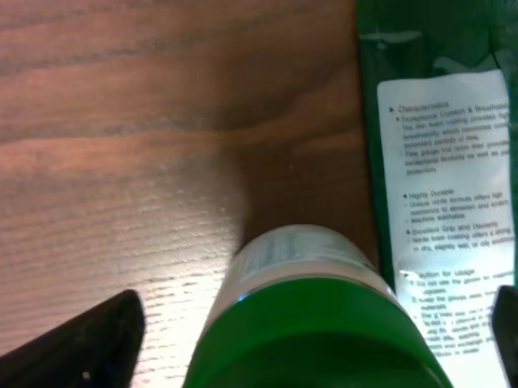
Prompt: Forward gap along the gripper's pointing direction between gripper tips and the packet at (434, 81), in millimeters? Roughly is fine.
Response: Approximately 77mm.

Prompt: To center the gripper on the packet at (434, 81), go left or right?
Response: right

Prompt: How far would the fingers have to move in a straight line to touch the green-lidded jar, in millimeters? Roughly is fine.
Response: roughly 28mm

